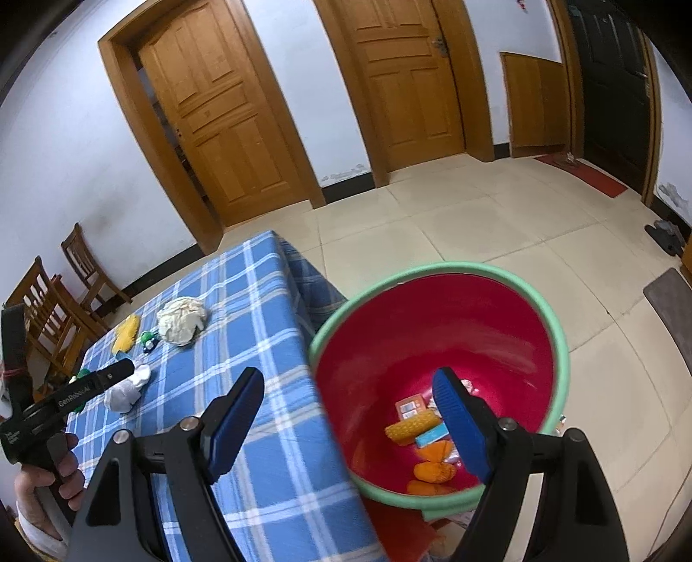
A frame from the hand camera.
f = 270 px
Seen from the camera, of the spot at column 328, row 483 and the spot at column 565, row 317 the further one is the spot at column 565, row 317.
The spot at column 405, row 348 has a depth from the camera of 35 cm.
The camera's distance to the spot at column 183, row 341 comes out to 27 cm.
